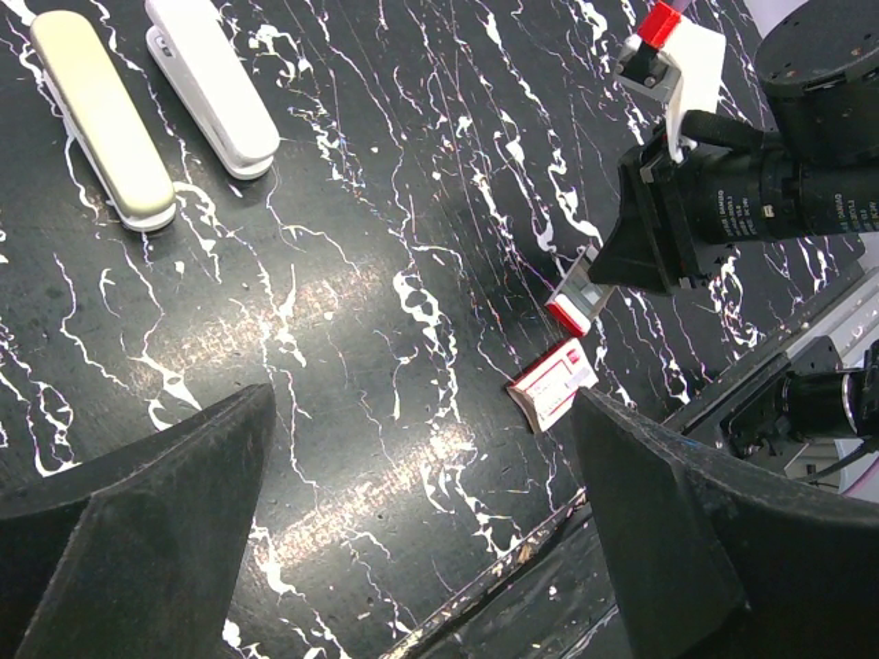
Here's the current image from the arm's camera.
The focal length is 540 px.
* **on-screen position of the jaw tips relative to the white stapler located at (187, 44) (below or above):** Below.
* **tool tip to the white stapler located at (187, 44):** 25.9 cm.
